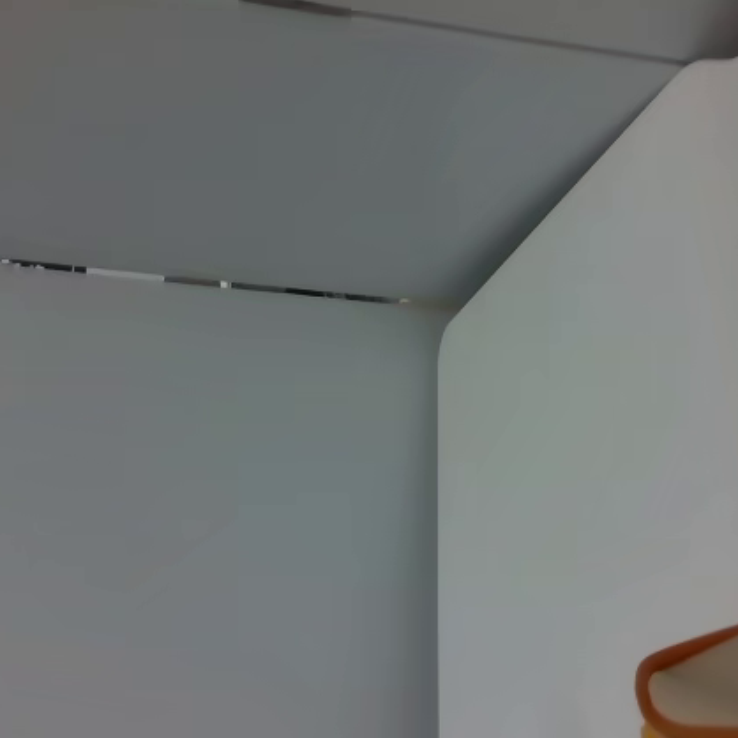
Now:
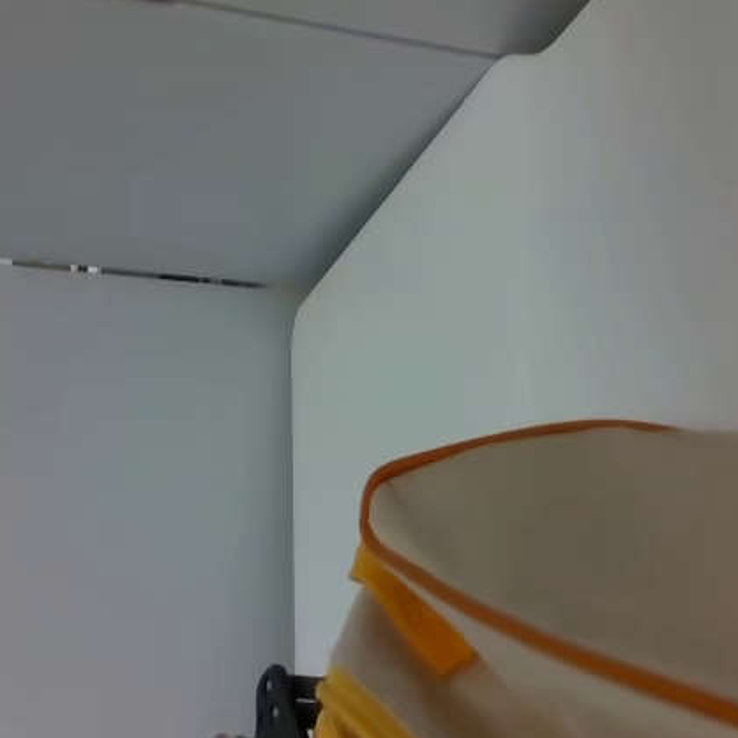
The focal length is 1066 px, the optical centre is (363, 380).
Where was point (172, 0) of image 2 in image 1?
[347, 12]
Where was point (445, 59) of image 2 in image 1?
[627, 66]
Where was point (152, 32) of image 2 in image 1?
[323, 45]
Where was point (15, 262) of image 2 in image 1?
[166, 278]
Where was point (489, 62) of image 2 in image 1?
[675, 69]
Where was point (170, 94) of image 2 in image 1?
[334, 108]
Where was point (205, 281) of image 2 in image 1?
[350, 298]
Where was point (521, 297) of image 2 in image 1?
[714, 320]
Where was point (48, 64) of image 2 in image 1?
[216, 80]
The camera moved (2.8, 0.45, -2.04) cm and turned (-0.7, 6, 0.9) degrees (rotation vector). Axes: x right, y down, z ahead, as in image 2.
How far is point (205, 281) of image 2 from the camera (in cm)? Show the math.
Same point in image 1: (350, 298)
Lens distortion: small
With the camera's turn undone = (350, 298) rotated by (0.7, -6, -0.9) degrees = (236, 285)
Shift in x = 236 - 205 = 31 px
Pixels from centre = 236 - 363 = -127 px
Depth = (focal length * move right - pixels from centre * move ahead) / shift = (1066 * 2.8 - (-127) * (-2.04)) / 31 = (2984.8 - 259.08) / 31 = 2725.72 / 31 = 87.9 cm
